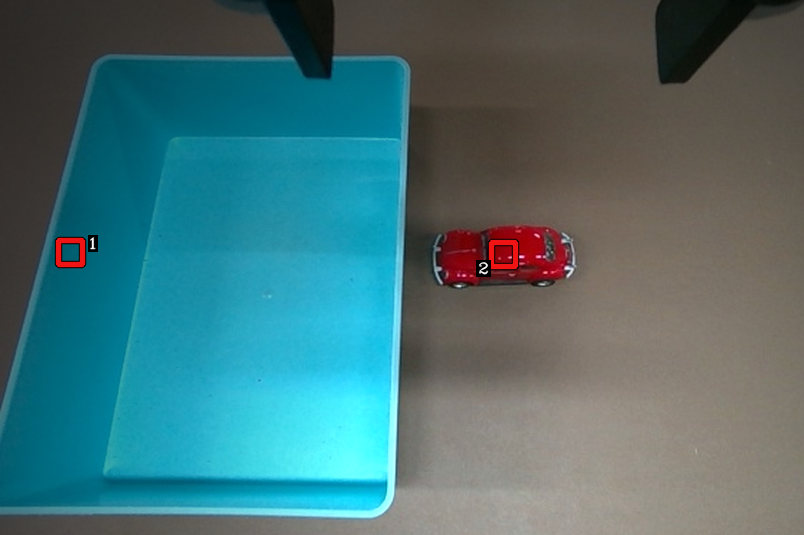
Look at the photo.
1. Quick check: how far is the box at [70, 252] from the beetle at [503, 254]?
around 31.1 cm
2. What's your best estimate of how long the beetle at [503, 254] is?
around 11.5 cm
